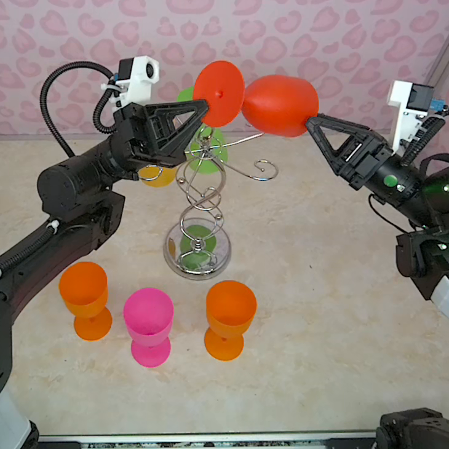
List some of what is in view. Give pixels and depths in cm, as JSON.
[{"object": "pink wine glass", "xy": [150, 328], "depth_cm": 73.0}]
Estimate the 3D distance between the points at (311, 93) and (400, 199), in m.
0.177
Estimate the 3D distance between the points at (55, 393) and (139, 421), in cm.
16.1
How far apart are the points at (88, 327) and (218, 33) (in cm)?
68.6
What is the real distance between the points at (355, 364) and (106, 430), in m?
0.469
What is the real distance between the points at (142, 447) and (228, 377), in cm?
19.0
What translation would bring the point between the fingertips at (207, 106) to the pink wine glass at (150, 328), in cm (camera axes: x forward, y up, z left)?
19.0, -32.3, 7.3
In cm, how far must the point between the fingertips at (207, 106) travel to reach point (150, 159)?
9.8
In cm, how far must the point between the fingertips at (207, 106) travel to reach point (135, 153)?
10.1
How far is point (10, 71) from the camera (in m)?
1.110
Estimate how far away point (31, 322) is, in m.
0.910
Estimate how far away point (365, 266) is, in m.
0.981
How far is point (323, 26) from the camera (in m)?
1.028
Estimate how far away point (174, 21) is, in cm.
101.5
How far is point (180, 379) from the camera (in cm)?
84.0
